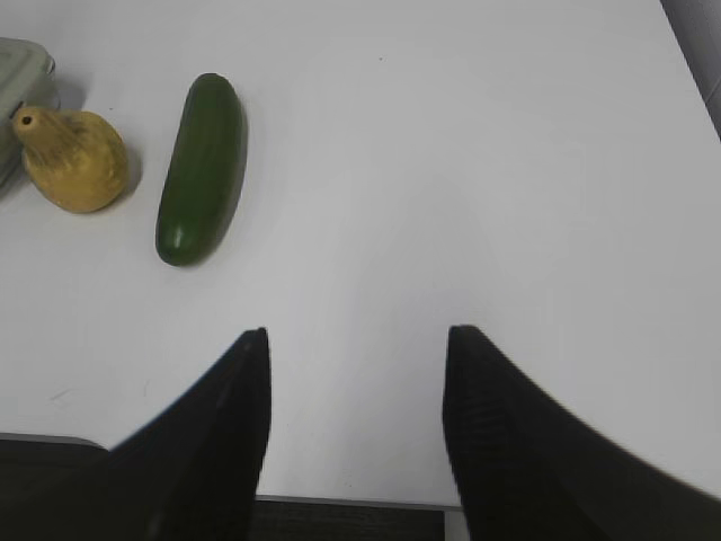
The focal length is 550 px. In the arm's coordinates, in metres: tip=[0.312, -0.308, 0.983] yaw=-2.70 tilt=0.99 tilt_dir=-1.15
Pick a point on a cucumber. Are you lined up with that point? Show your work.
Cucumber: pixel (202, 169)
Going straight down, the gripper lands at: (340, 511)
Offset right in the picture: about -0.100 m
Offset up in the picture: about 0.221 m
Picture right, in the arm's axes = (cos(yaw), sin(yaw)) = (cos(-2.70), sin(-2.70)) = (-0.904, -0.427)
Picture up, in the arm's axes = (-sin(yaw), cos(yaw)) = (0.427, -0.904)
Move = offset right * picture right + offset up * picture up = -0.100 * (-0.904, -0.427) + 0.221 * (0.427, -0.904) = (0.185, -0.157) m
Target = tip + move = (0.312, -0.308) + (0.185, -0.157) = (0.497, -0.465) m
Distance to move = sqrt(0.185^2 + (-0.157)^2) = 0.243 m
Lined up (within 0.02 m)? 0.243 >= 0.02, so no
